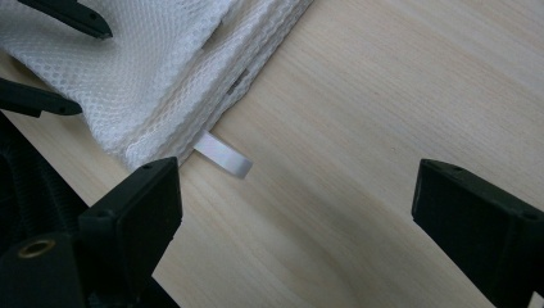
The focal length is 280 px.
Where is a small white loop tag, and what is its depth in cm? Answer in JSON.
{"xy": [221, 154], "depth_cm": 14.4}
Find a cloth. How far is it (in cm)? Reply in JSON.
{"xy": [153, 80], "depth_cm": 15.2}
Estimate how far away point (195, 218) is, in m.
0.148
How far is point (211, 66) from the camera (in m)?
0.148
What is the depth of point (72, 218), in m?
0.177
